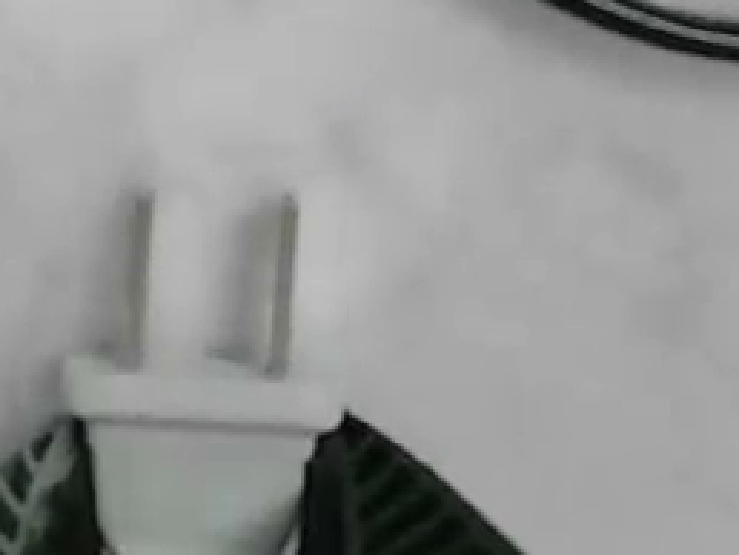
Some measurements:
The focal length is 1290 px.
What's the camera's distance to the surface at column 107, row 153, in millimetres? 114 millimetres
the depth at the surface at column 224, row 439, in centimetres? 11.4 centimetres
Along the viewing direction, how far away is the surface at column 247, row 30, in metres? 0.111 metres
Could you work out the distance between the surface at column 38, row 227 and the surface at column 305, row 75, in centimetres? 2.8 centimetres
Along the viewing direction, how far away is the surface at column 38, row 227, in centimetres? 11.5 centimetres
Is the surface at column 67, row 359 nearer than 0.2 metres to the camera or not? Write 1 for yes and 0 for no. 1
